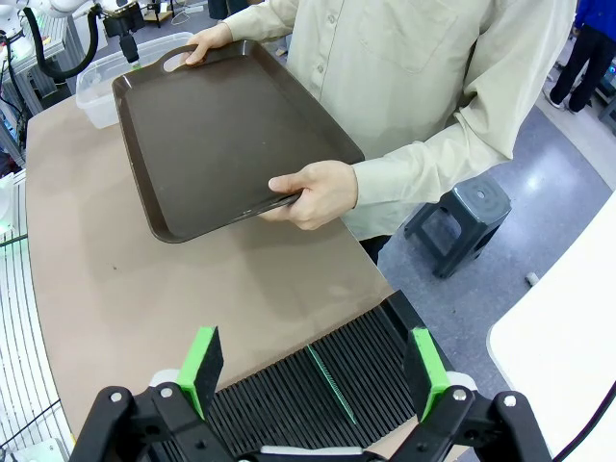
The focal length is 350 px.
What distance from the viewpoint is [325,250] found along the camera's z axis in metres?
0.600

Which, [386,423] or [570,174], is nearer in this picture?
[386,423]

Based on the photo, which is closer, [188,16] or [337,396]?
[337,396]

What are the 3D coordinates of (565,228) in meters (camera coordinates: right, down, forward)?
(1.640, -0.066, 1.770)

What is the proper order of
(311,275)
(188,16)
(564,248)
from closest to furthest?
(311,275) < (564,248) < (188,16)

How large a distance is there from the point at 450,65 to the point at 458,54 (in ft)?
0.072

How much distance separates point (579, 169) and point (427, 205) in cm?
176.6

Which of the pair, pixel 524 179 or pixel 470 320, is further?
pixel 524 179

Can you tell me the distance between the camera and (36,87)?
64.07 inches

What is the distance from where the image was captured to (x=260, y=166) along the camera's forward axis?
0.470 m

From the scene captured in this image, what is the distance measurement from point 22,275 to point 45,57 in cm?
130.3

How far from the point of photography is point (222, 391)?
457 mm

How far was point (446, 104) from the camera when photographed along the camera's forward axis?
0.472m

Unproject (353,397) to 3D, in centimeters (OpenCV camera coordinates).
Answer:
(6.7, 23.4, 46.8)

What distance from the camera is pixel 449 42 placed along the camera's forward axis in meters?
0.381

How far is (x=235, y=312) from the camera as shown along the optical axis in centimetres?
53.4

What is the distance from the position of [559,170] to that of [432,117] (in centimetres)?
229.9

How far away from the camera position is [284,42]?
2114 mm

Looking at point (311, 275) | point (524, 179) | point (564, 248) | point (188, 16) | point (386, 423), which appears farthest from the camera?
point (188, 16)

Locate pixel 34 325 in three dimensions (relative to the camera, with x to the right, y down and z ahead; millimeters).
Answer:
(-631, 200, 596)

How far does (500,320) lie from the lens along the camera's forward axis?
56.6 cm

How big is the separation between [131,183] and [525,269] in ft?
5.991

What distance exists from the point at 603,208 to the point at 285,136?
0.916m
